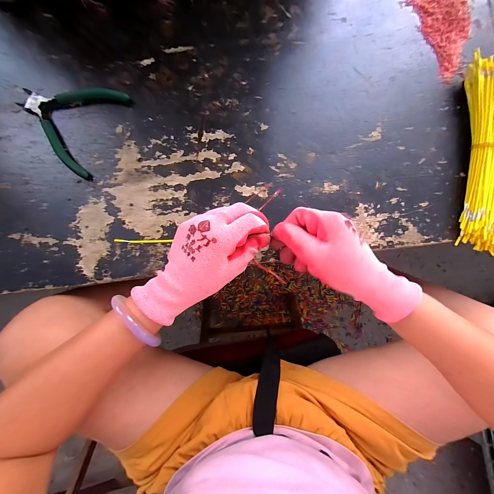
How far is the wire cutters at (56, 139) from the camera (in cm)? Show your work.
Edge pixels: (18, 104), (133, 104)
Physical size ≈ 16.4 cm
Apparent size = 133 − 18 = 115 px
Focal length ≈ 220 px
Depth = focal length × physical size ÷ apparent size = 220 × 16.4 ÷ 115 = 31.4 cm
